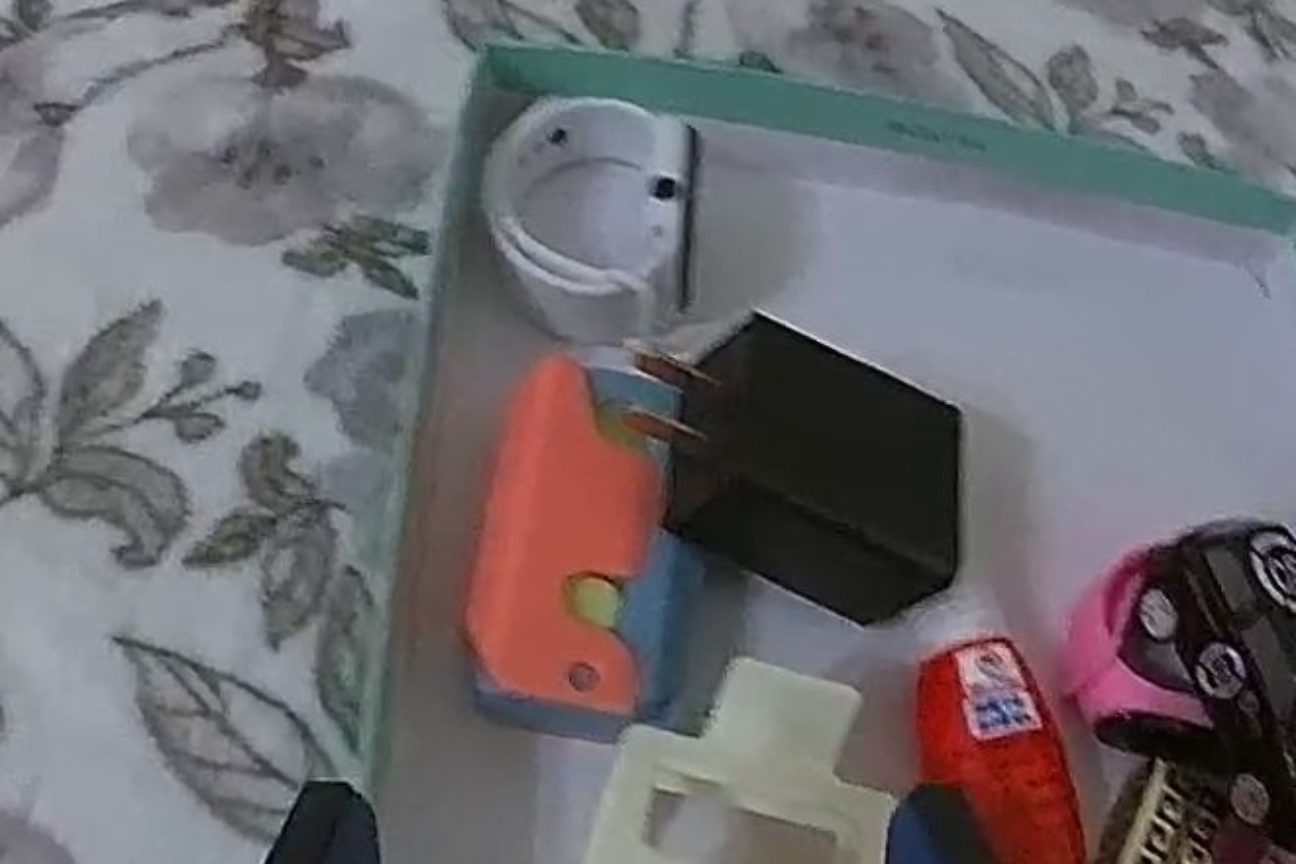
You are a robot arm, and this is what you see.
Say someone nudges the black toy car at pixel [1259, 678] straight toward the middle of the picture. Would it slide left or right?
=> left
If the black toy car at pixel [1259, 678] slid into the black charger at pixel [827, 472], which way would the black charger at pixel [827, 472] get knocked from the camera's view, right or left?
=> left
